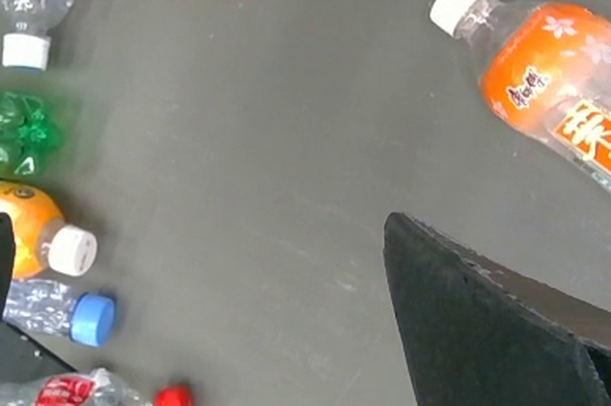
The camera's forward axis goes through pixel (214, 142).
Work out the vector from the gripper's fingertips to the orange bottle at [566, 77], giving x, y, z in meters along the camera axes x right, y down, z forward.
(0.161, -0.049, 0.125)

